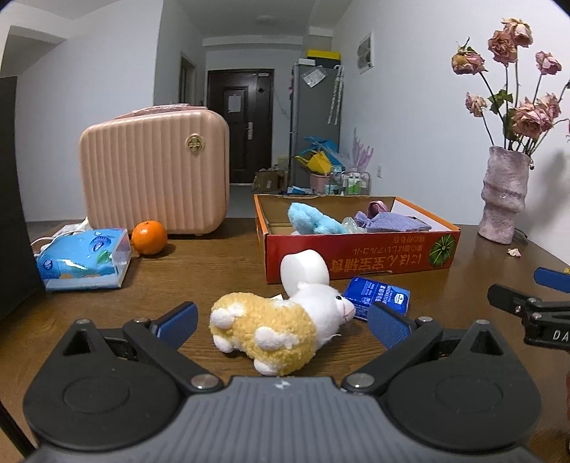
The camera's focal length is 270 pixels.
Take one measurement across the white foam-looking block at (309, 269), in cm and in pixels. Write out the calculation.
Physical size ~ 5.7 cm
Edges: (280, 278), (326, 264)
Apparent size = sqrt((326 - 280)**2 + (278 - 264)**2) = 48 px
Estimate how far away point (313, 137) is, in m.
2.626
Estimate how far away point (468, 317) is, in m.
0.273
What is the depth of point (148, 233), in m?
0.391
